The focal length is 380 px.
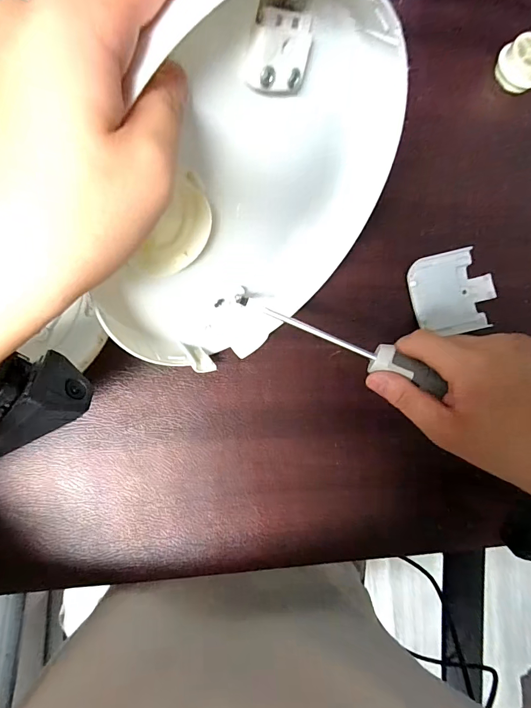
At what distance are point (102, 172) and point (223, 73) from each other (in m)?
0.095

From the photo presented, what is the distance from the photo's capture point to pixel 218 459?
30.4 centimetres

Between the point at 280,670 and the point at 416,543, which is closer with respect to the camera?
the point at 280,670

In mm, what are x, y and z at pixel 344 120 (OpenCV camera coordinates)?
(46, -136, 239)

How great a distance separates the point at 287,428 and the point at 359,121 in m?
0.217

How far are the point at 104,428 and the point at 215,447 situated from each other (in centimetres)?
8.7

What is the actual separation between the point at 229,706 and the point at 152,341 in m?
0.223

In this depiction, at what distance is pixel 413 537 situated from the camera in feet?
0.989

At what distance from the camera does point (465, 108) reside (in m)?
0.398

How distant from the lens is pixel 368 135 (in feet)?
0.822

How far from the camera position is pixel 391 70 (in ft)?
0.697

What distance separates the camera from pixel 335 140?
9.93 inches

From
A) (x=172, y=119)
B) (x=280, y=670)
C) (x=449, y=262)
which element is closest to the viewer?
(x=172, y=119)

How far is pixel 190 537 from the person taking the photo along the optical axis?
0.951ft

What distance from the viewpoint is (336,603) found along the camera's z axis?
13.67 inches

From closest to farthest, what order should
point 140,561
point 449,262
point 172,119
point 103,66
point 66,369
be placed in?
point 103,66, point 172,119, point 66,369, point 140,561, point 449,262

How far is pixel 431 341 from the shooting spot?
239mm

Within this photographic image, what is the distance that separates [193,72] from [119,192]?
0.260ft

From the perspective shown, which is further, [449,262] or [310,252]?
[449,262]

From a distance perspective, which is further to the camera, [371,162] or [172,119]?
[371,162]

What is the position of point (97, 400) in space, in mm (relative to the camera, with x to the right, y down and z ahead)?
(-130, 37, 290)

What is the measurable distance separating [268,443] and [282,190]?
0.191 m

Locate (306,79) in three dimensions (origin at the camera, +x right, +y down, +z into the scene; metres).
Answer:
(0.020, -0.134, 0.202)
